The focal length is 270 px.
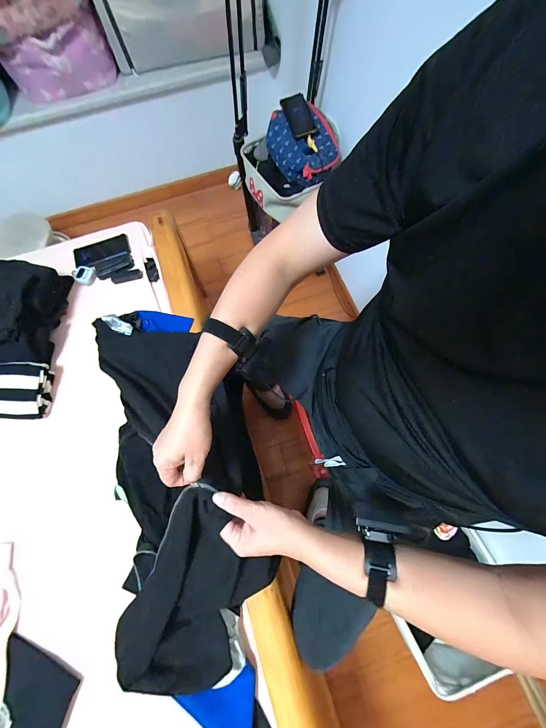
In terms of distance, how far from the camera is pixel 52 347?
0.752 metres

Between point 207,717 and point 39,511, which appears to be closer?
point 207,717

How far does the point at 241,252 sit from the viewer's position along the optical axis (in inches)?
63.68

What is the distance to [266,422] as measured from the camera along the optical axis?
1119 millimetres

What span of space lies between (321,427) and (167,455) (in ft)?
0.911

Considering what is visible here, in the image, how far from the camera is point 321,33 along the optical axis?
2.475 feet

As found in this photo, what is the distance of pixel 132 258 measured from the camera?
2.713 ft

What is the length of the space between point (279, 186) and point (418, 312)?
2.824ft

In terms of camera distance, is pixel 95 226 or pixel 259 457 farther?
pixel 95 226

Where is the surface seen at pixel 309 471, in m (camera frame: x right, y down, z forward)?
(0.148, 0.437, 1.115)

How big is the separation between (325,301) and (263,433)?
65.9 cm

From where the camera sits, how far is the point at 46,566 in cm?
58.7

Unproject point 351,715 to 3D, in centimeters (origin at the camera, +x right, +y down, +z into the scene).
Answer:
(23.8, 107.1, 83.5)

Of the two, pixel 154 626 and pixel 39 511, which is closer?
pixel 154 626

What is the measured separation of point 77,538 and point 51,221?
1527mm

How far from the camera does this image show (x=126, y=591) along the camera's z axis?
0.558 meters

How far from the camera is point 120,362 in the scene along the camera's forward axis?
649 millimetres

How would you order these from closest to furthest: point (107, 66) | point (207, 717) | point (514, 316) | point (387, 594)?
point (514, 316) → point (387, 594) → point (207, 717) → point (107, 66)

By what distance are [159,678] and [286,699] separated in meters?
0.224

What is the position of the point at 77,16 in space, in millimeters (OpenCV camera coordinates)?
(-655, -1166, 919)

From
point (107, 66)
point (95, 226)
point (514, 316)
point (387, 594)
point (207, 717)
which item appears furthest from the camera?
point (95, 226)

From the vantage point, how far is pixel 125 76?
1.092 meters

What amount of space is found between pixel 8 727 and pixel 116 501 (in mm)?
384
